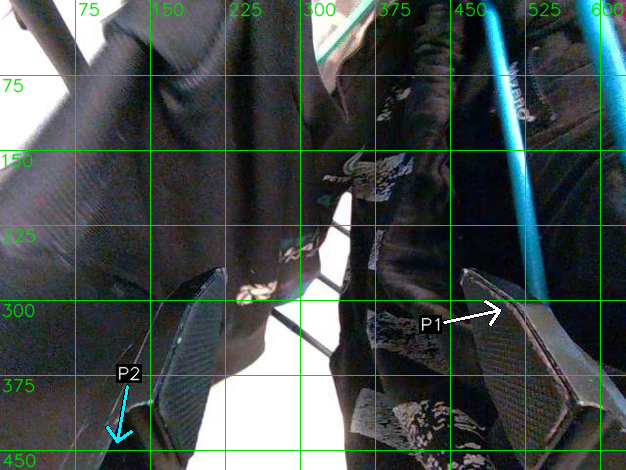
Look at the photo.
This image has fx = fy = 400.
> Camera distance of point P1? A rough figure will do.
4 in
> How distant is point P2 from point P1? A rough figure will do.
3 in
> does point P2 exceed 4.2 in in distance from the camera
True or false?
False
